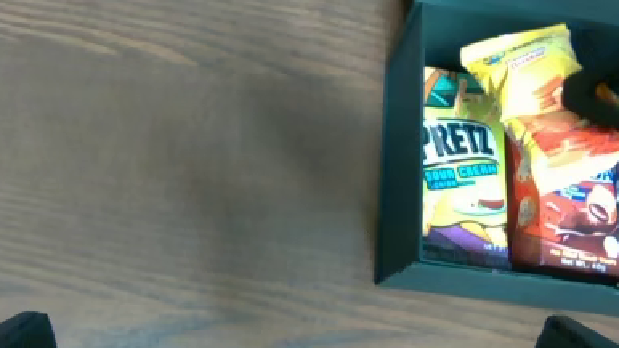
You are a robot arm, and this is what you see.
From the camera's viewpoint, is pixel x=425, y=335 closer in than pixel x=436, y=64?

Yes.

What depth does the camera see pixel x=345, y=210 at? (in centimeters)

37.3 cm.

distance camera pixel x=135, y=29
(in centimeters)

40.4 cm.

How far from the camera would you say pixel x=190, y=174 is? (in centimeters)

36.8 cm.

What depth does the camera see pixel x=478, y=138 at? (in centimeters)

37.1 cm.

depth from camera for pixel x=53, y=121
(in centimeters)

36.8 cm.

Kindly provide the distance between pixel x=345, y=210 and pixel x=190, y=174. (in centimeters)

11.3 cm.

